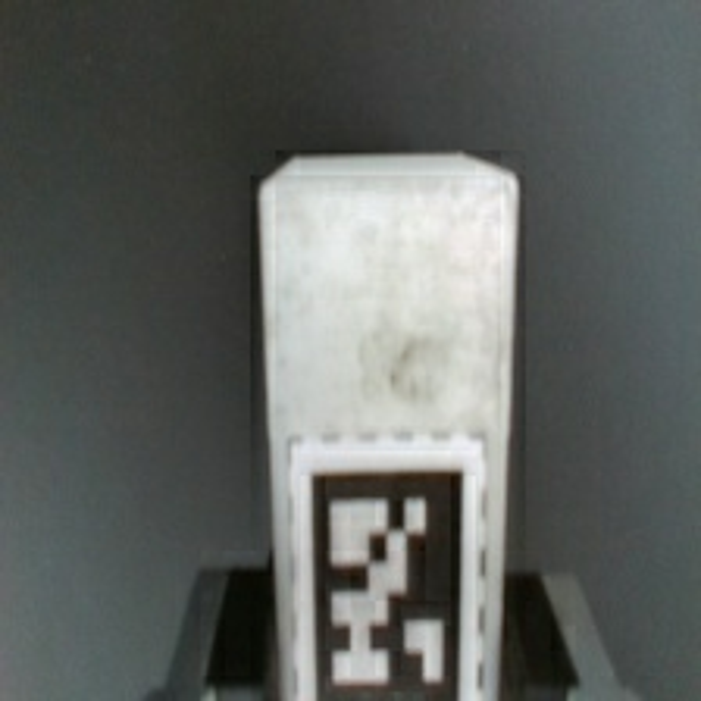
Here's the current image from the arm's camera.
- distance from camera to pixel (214, 129)? Roughly is fine.
- Looks like 10 cm.
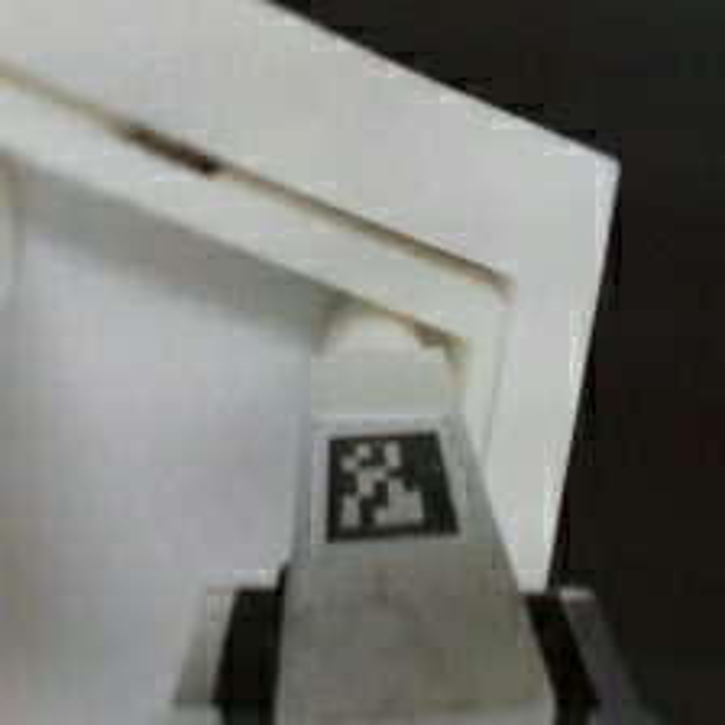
- distance from camera to pixel (312, 37)? Roughly is fine.
- Looks like 11 cm.
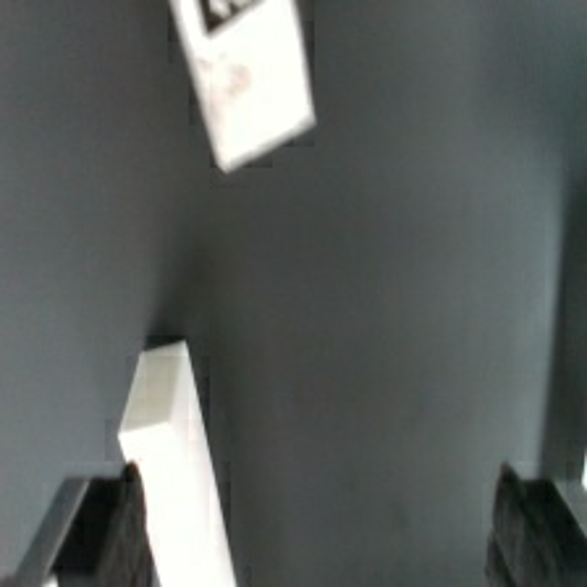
- distance from camera to pixel (231, 438)? Roughly is fine.
- Looks like 21 cm.
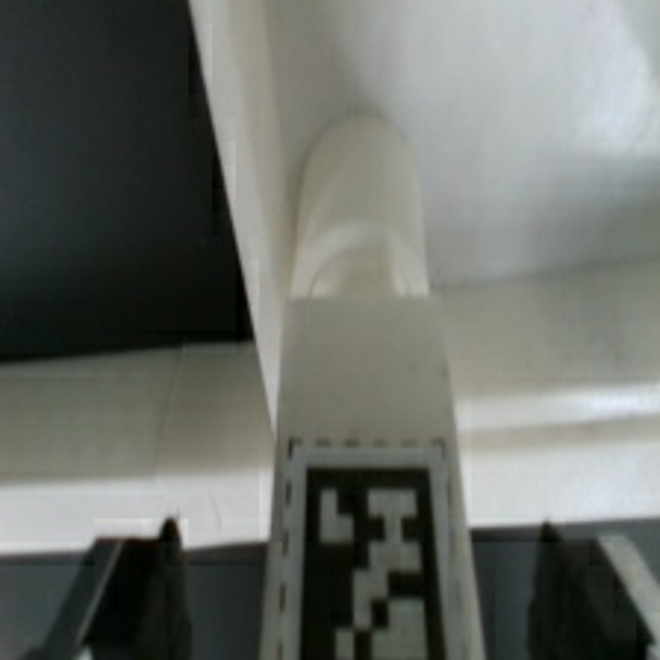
- distance from camera to pixel (502, 181)? Roughly is fine.
- Looks like 12 cm.
